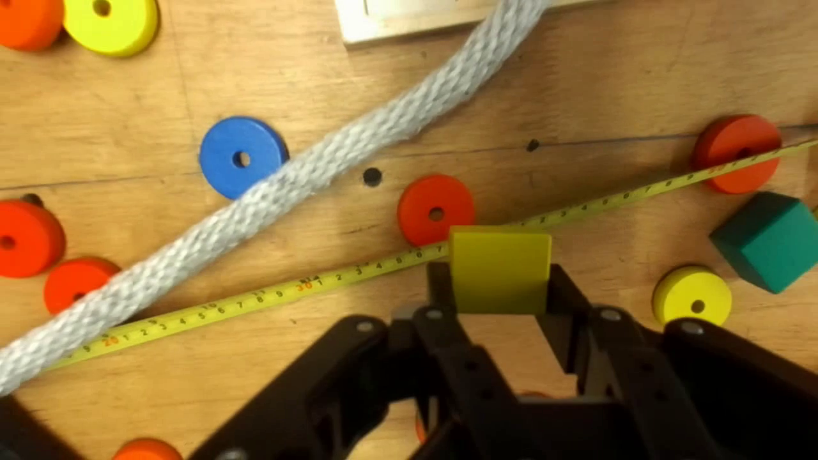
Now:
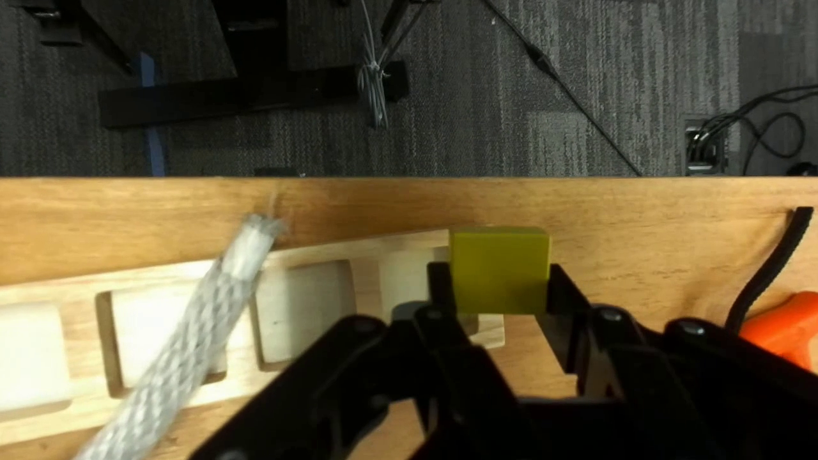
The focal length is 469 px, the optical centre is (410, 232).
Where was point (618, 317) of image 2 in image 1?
on the gripper
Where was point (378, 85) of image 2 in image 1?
out of view
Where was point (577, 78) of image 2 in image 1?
out of view
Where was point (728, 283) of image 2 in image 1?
out of view
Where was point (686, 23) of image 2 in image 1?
out of view
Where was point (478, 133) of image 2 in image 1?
out of view
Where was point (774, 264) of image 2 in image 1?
out of view
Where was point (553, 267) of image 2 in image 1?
on the gripper
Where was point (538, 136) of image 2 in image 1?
out of view
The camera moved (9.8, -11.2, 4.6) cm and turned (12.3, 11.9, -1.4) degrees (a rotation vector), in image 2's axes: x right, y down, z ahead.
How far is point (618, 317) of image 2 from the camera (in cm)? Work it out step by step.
Same point in image 1: it moves with the camera, so can't triangulate
Depth ≈ 12.6 cm
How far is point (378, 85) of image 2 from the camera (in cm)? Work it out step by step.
Same point in image 1: out of view, so can't triangulate
Depth ≈ 60.6 cm
